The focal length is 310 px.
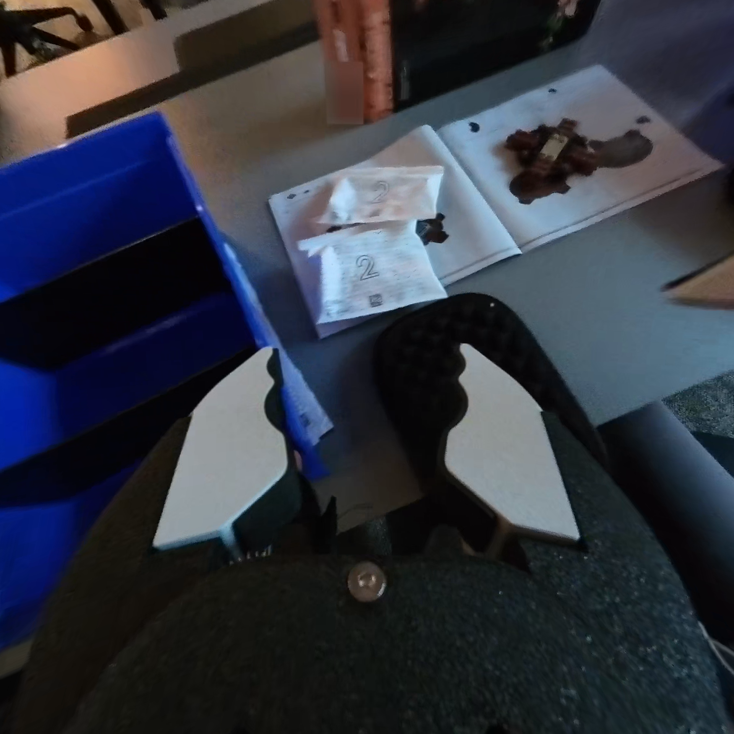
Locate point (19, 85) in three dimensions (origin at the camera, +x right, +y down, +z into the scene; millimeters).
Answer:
(-515, -418, 456)

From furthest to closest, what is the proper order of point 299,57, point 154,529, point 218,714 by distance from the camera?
point 299,57 > point 154,529 > point 218,714

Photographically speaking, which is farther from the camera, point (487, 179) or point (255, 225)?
point (255, 225)

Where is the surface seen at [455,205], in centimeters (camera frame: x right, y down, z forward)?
(8.5, -15.4, 29.3)

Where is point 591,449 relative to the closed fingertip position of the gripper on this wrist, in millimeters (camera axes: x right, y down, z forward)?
(148, 63, 59)

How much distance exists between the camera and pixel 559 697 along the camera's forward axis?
0.126ft

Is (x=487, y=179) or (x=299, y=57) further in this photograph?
(x=299, y=57)

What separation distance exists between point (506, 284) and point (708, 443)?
1.188 ft

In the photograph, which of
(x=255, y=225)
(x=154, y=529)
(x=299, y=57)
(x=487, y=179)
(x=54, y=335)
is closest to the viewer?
(x=154, y=529)

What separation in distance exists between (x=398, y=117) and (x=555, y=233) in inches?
8.69

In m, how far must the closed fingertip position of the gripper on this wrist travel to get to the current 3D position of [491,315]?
0.140

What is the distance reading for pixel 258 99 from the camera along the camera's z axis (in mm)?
384

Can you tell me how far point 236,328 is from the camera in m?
0.280

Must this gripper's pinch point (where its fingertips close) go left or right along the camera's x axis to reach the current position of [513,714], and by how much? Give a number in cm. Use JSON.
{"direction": "right", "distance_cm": 1.8}

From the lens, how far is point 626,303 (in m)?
0.249

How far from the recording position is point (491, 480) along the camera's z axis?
2.74 inches

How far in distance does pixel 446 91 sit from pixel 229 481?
45.2 centimetres

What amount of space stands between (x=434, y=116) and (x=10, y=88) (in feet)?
2.059

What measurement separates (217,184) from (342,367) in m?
0.268

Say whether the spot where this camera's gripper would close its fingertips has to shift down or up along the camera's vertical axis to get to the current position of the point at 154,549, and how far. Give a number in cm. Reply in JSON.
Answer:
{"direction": "down", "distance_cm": 4.3}

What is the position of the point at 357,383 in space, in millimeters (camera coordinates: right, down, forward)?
(-8, 14, 255)

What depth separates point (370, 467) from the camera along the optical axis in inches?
9.18

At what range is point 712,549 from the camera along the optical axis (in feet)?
0.831

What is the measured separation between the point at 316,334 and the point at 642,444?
0.320 meters

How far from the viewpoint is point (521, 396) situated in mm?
94

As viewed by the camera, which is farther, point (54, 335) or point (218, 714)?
point (54, 335)

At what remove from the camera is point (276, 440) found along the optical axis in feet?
0.264
